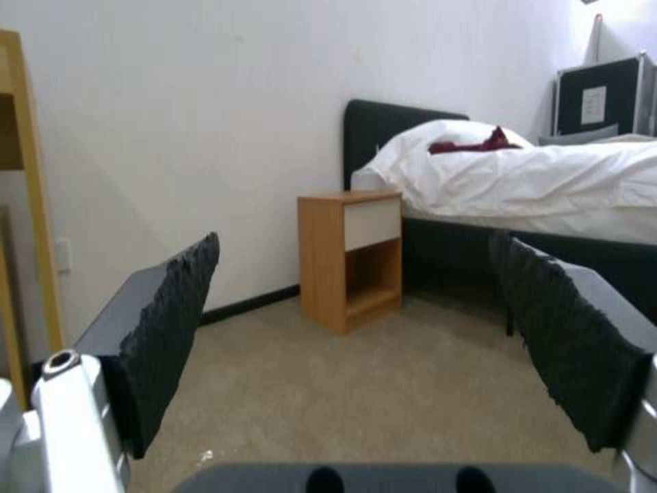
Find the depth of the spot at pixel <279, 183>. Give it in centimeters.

173.1 cm

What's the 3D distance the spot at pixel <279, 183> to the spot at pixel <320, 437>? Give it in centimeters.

108.0 cm

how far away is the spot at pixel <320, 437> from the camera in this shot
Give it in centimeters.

87.6 cm

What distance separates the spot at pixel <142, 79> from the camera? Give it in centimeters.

129.8 cm

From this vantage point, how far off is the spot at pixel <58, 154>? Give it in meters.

1.160 m

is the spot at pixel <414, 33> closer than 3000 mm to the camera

Yes

